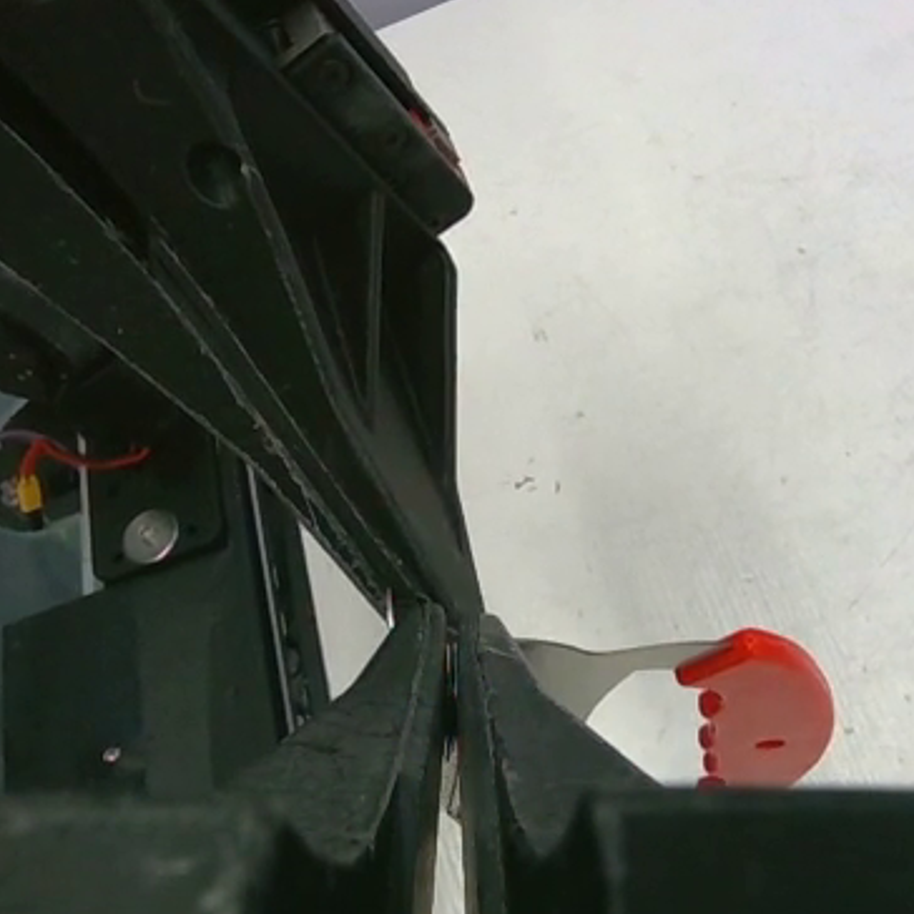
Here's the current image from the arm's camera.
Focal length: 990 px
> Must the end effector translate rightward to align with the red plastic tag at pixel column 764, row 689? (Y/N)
Y
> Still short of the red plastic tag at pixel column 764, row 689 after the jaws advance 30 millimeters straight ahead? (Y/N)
N
